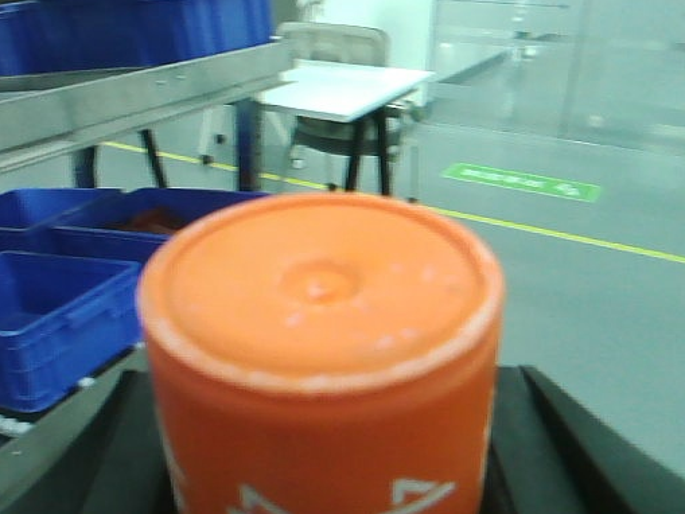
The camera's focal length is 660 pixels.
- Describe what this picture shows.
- A round orange object with white markings on its side fills the foreground, with blue bins, a white-topped table and a chair on a grey-green floor behind it.
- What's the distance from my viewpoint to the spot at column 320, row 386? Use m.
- 0.069 metres
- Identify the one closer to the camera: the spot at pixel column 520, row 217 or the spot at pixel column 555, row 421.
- The spot at pixel column 555, row 421
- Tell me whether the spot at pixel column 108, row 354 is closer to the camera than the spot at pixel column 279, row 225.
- No
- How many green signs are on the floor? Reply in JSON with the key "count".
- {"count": 1}
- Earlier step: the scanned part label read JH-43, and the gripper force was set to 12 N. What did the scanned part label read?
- The scanned part label read JH-43.
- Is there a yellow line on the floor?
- Yes, there is.
